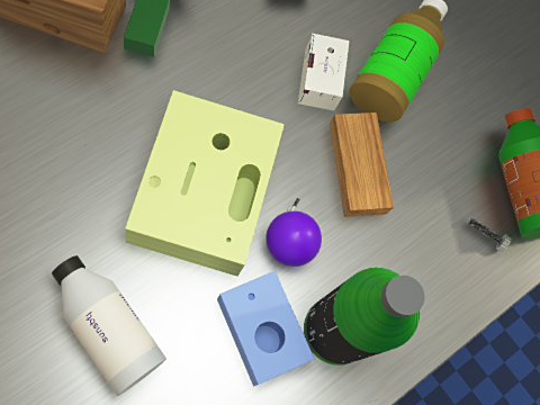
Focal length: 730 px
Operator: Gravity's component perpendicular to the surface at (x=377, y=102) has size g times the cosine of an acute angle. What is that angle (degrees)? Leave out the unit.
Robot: 90
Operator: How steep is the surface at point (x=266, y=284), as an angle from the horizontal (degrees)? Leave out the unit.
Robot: 0
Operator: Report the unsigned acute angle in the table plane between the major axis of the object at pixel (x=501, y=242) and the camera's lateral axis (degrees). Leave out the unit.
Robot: 33
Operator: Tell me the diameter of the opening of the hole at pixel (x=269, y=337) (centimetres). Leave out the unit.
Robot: 3.0
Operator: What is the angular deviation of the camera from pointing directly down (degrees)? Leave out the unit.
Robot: 19
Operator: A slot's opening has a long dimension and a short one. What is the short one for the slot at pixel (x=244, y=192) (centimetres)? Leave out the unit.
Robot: 2.2
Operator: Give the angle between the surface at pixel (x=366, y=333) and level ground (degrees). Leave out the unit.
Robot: 63
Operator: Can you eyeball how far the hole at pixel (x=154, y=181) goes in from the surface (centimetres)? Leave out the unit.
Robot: 0.4
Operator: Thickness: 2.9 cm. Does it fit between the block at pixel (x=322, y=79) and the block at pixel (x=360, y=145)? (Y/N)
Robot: N
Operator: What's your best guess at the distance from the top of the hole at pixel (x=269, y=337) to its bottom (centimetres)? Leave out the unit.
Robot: 3.1
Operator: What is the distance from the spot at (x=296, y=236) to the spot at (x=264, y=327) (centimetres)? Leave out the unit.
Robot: 10.0
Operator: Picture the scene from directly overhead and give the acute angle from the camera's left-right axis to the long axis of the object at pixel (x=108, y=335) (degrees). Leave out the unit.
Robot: 52
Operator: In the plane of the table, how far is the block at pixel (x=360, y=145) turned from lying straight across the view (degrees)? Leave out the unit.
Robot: 83
